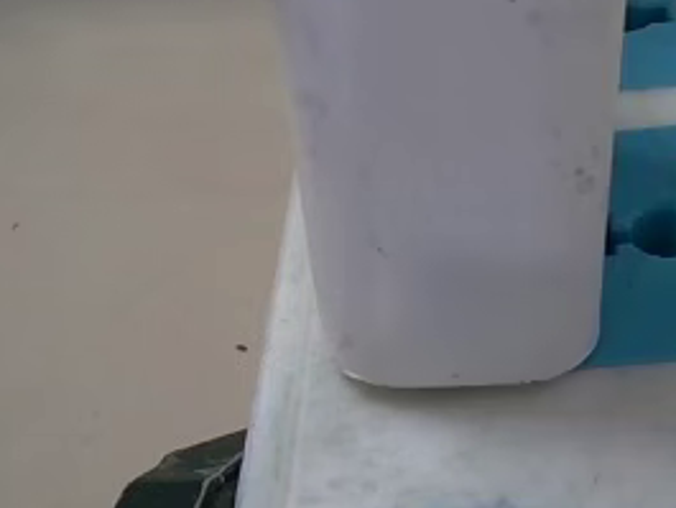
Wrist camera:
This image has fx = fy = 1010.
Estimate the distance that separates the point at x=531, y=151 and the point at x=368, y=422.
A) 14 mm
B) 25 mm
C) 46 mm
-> B) 25 mm
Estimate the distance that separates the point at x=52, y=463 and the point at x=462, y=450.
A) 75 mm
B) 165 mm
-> A) 75 mm
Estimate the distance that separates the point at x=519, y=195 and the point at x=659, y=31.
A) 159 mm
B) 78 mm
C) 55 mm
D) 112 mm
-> C) 55 mm
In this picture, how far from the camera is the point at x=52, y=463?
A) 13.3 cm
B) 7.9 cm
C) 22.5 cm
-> A) 13.3 cm
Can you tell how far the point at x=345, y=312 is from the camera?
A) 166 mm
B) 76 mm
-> B) 76 mm
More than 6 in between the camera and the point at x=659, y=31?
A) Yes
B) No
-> B) No
